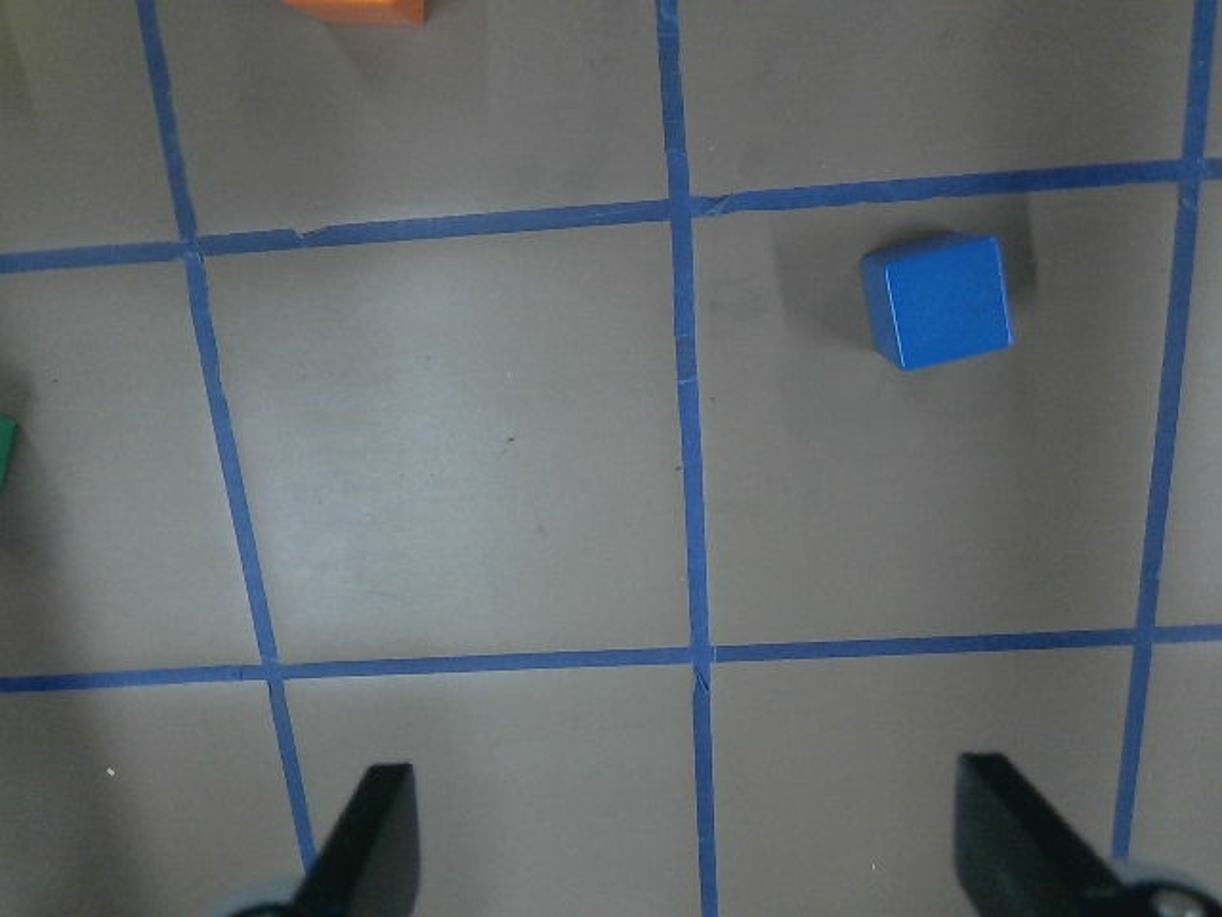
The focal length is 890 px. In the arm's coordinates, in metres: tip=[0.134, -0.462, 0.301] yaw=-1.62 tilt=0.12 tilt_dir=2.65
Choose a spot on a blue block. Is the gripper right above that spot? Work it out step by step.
Blue block: pixel (936, 291)
Where the gripper would land: (672, 446)
Error right in the image ≈ 0.114 m
Error up in the image ≈ 0.078 m
Image right, in the arm's axes = (cos(yaw), sin(yaw)) = (cos(-1.62), sin(-1.62)) = (-0.049, -0.999)
Image up, in the arm's axes = (-sin(yaw), cos(yaw)) = (0.999, -0.049)
Move = error right × image right + error up × image up = 0.114 × (-0.049, -0.999) + 0.078 × (0.999, -0.049) = (0.072, -0.118) m
Target = tip + move = (0.134, -0.462) + (0.072, -0.118) = (0.206, -0.580) m
Distance to move = √(0.072² + (-0.118)²) = 0.138 m
Lined up (within 0.02 m)? 0.138 ≥ 0.02, so no
